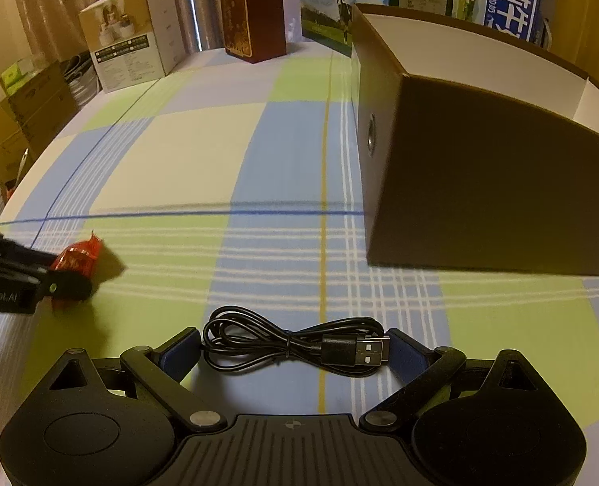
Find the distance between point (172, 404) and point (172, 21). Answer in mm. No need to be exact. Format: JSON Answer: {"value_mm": 608}
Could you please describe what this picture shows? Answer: A black gripper is holding or reaching around a coiled black USB cable on a checked tablecloth, with a large open dark box, a small red-wrapped item by another gripper, and other boxes around the table.
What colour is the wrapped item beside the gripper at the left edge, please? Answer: Red
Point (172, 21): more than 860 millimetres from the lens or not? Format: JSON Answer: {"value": false}
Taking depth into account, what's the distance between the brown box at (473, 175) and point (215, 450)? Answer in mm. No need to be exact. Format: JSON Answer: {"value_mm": 139}
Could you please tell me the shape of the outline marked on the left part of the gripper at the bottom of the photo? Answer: Oval
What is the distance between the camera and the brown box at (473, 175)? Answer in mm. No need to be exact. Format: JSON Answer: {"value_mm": 119}
